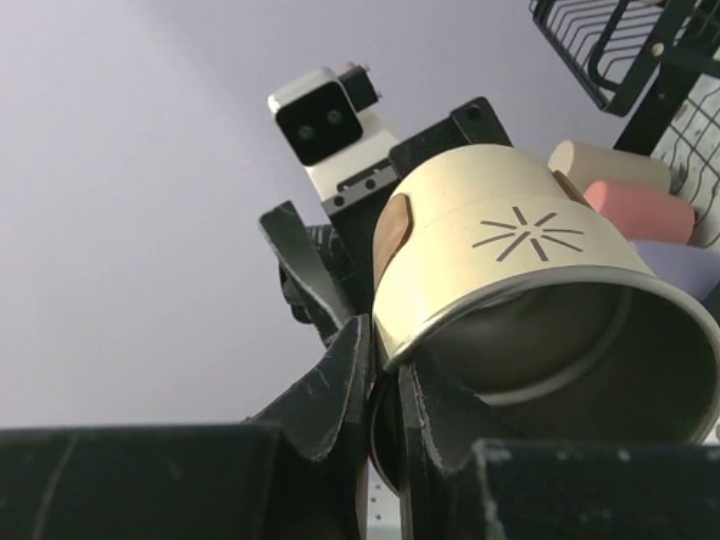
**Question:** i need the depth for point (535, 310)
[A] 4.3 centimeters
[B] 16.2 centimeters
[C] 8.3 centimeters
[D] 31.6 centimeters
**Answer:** B

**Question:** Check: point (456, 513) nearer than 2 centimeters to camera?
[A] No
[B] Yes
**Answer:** A

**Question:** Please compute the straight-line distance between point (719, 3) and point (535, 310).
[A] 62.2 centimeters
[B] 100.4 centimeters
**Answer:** A

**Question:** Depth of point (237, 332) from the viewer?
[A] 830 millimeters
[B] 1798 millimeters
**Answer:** A

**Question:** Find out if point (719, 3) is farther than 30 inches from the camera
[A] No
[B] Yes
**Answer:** A

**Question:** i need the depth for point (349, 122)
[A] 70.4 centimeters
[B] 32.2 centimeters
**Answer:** B

